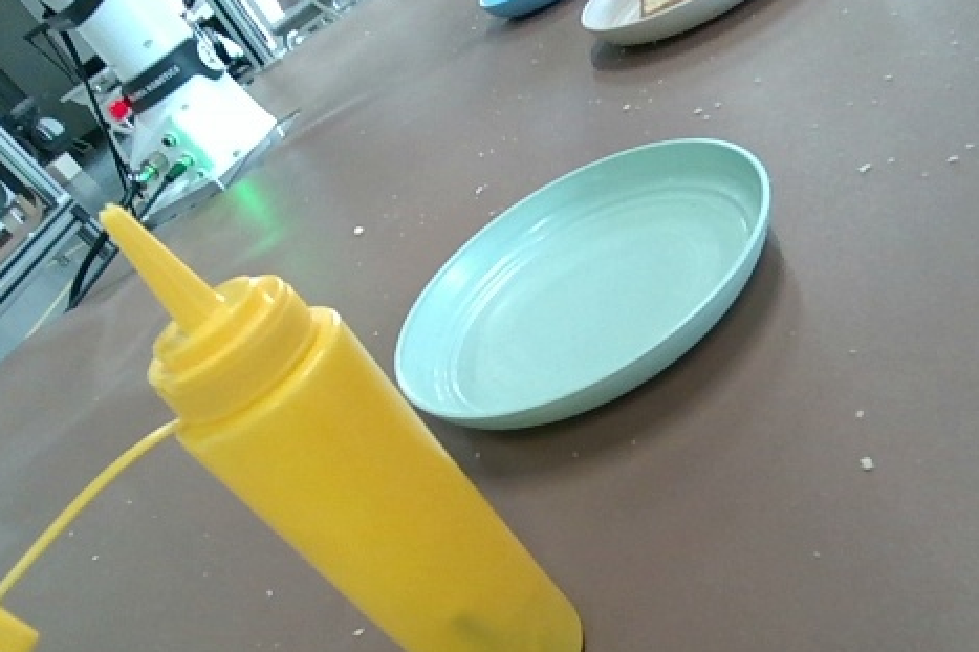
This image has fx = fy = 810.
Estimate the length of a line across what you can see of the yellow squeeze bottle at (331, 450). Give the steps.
Real span ≈ 4.5 cm
Opposite edges: (263, 519), (393, 389)
Apparent span = √((393 - 263)² + (519 - 389)²) = 184 px
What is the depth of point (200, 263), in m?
0.836
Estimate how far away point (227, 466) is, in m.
0.183
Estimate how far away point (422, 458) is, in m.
0.200
